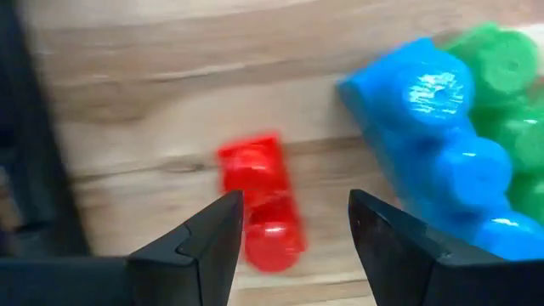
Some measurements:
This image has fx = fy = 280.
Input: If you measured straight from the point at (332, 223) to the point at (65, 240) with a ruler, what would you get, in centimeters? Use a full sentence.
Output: The Euclidean distance from the point at (332, 223) to the point at (65, 240) measures 15.6 cm.
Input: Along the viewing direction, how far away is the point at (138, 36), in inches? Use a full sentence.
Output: Along the camera's viewing axis, the point at (138, 36) is 5.6 in out.
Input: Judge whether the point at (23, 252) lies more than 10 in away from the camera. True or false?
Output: false
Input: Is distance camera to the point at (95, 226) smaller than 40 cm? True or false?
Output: true
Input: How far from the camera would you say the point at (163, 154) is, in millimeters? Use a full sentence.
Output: The point at (163, 154) has a depth from the camera of 156 mm.
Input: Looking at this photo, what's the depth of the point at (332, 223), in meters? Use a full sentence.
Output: Measured from the camera, the point at (332, 223) is 0.164 m away.
